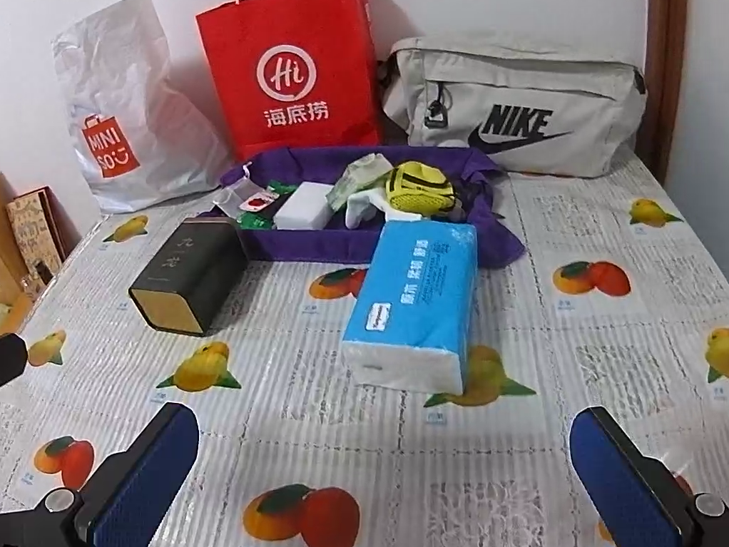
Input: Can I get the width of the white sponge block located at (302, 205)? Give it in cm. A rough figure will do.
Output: 6cm wide.
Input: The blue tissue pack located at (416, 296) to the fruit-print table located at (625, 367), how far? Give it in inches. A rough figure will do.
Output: Roughly 7in in a straight line.
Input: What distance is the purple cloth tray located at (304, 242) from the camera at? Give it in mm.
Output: I'd say 467mm.
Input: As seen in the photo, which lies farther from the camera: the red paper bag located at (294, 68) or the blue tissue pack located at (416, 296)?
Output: the red paper bag
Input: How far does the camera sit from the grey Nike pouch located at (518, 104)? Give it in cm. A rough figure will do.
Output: Approximately 52cm.
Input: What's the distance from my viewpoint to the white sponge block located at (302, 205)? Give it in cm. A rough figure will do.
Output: 51cm from the camera.
